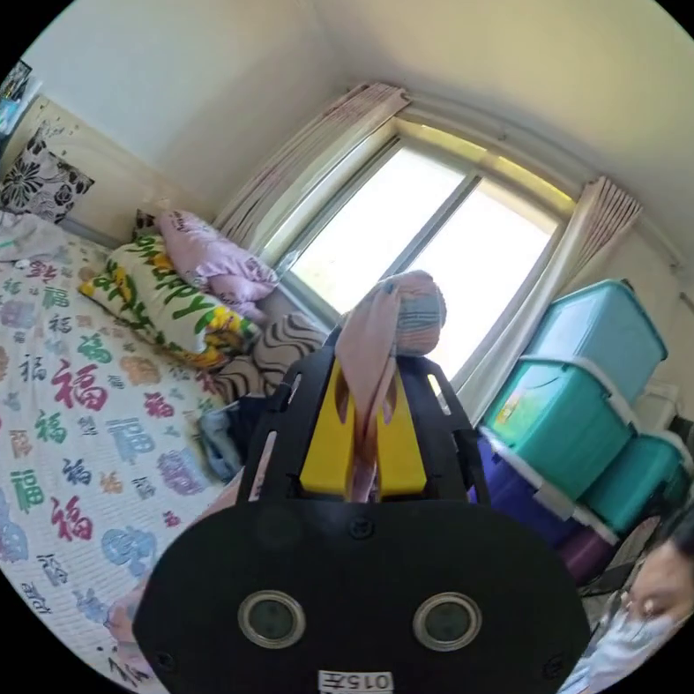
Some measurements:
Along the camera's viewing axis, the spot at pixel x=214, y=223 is 163 centimetres out.
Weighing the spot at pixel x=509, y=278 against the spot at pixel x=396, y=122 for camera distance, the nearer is the spot at pixel x=509, y=278.
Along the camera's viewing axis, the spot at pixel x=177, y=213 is 118 centimetres out.
